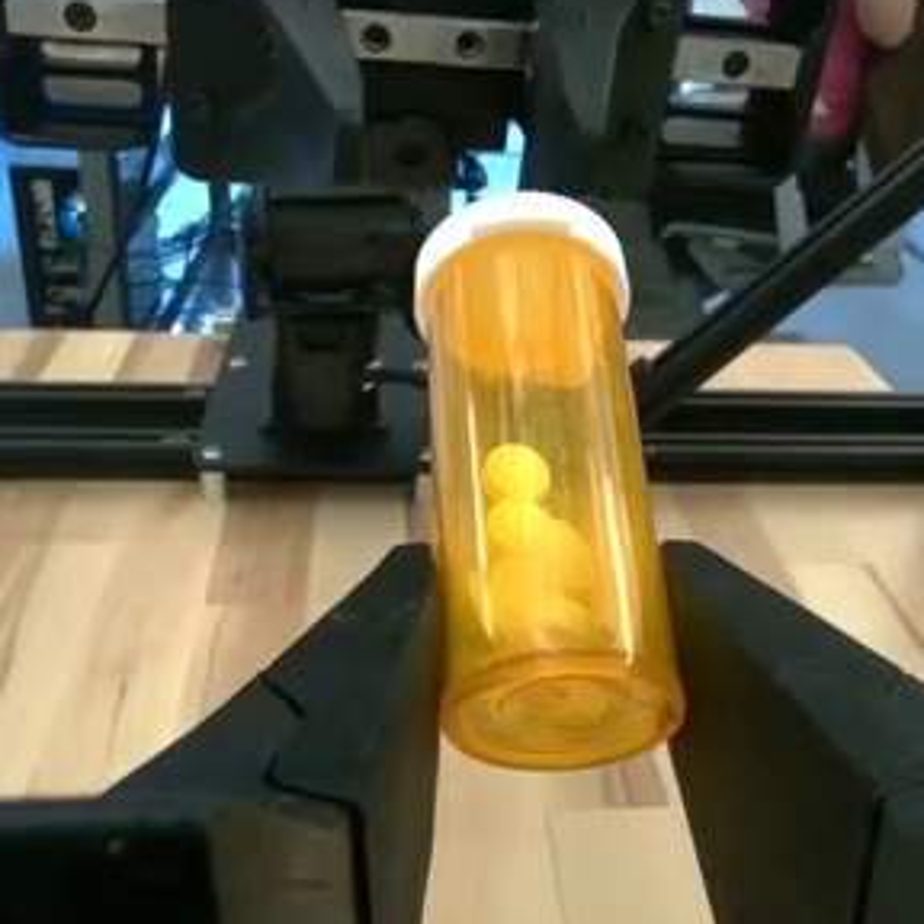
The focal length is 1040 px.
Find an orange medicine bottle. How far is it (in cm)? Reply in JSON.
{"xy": [559, 672], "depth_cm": 8.8}
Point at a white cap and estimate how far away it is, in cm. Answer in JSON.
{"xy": [511, 213], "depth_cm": 12.0}
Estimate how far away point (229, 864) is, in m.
0.04
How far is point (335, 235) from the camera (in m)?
0.47
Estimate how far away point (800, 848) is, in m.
0.07
